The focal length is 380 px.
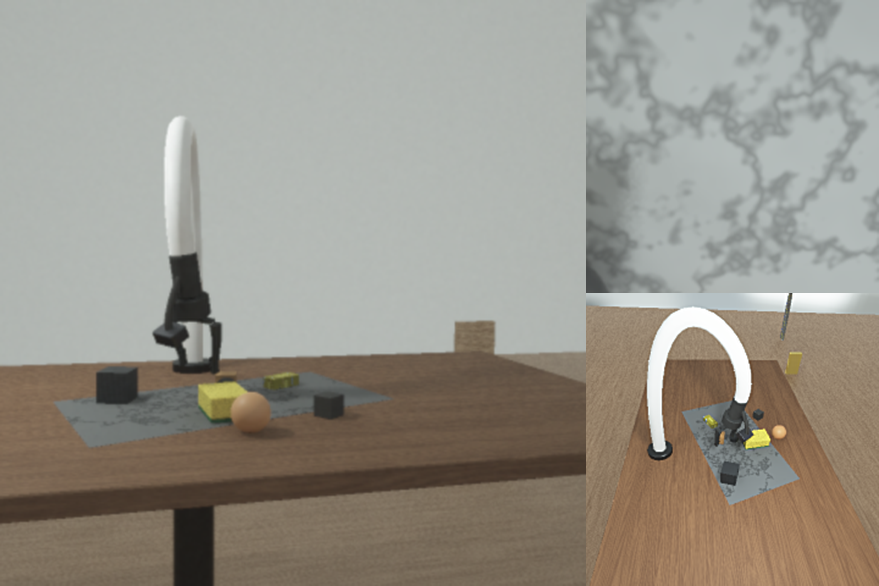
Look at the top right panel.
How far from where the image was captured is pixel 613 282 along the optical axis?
12.2 centimetres

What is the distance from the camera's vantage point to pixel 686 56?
104 mm

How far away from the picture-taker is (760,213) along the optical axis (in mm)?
121

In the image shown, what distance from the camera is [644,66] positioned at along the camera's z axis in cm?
10.4

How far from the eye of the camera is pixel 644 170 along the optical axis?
11.2cm

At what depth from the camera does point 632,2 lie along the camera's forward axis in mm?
99
